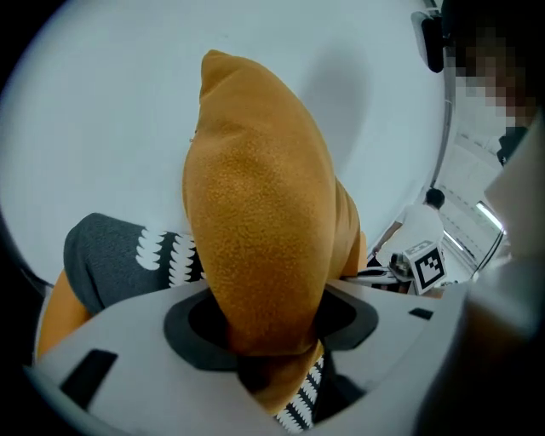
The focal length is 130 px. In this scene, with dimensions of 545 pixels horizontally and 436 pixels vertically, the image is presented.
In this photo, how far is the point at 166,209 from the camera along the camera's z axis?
21.0 cm

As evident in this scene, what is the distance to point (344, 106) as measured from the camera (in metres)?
0.236

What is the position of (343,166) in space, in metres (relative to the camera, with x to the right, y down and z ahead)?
(0.213, -0.146, 0.347)

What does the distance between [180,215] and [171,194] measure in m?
0.047

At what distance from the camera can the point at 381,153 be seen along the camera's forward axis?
39.6 centimetres

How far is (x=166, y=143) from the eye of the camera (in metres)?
0.154

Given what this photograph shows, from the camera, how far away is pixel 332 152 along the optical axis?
30.1cm

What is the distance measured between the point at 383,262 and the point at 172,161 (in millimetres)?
1520

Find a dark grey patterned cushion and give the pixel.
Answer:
[111, 255]

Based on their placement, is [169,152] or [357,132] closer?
[169,152]

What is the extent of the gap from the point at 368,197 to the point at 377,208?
9.02 inches

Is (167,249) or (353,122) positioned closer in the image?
(167,249)

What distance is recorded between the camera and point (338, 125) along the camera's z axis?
0.863 feet

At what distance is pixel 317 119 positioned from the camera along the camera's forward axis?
0.775ft

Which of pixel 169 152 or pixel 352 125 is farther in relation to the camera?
pixel 352 125

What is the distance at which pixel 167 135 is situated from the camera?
0.489 feet

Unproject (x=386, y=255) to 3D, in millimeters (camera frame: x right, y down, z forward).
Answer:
(1051, 380, 938)

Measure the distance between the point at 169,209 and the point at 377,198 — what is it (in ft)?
2.819
